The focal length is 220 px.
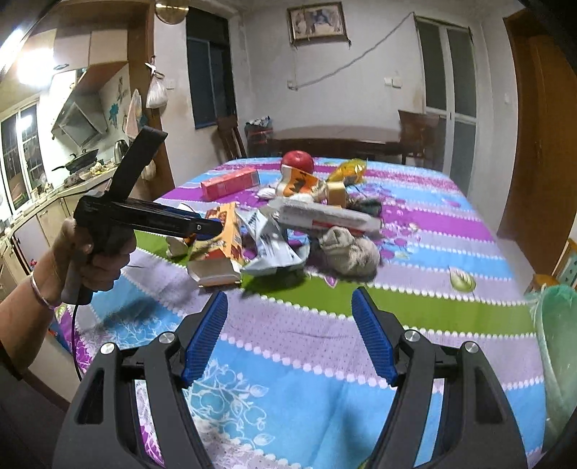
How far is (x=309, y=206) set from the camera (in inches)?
9.52

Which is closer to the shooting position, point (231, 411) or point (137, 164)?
point (231, 411)

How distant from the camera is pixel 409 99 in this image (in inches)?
64.47

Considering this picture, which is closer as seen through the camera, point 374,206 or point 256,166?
point 374,206

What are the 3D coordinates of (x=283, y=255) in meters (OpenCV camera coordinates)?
(-0.007, 0.018, 0.244)

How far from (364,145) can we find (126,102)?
6.095 feet

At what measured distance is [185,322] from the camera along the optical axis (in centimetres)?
8.4

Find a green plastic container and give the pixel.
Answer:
(555, 342)

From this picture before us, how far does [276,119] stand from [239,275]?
8.090 ft

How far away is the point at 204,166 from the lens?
5.805 ft

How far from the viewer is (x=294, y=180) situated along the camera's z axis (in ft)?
1.240

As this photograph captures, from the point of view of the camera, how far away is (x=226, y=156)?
6.695 feet

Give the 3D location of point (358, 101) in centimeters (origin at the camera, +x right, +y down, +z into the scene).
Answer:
(69.1, -139.0, 186.2)

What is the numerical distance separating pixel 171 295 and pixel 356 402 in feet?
0.755

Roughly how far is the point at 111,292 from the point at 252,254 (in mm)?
227

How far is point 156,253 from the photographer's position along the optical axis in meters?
0.318

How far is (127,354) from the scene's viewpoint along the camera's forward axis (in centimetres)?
6.3

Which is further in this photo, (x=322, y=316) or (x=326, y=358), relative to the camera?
(x=322, y=316)
